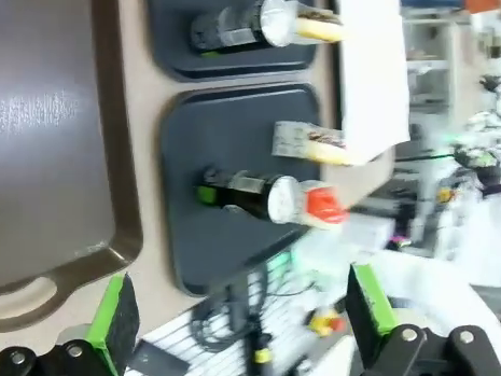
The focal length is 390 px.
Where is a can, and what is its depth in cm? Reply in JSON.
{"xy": [261, 26], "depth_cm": 36.1}
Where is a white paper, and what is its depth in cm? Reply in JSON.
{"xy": [374, 50], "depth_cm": 71.7}
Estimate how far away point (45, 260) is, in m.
0.344
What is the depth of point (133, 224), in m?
0.396
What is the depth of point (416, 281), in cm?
79.8
